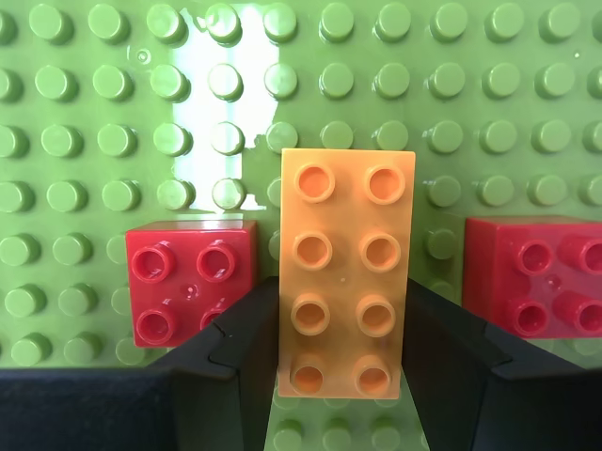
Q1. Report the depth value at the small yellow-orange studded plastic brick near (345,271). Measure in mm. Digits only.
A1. 94

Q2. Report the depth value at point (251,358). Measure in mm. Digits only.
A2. 65

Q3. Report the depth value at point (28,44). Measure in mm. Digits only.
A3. 106

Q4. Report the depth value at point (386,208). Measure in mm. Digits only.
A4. 91

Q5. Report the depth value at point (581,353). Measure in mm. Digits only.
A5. 121

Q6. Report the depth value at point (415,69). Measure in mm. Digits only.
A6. 109

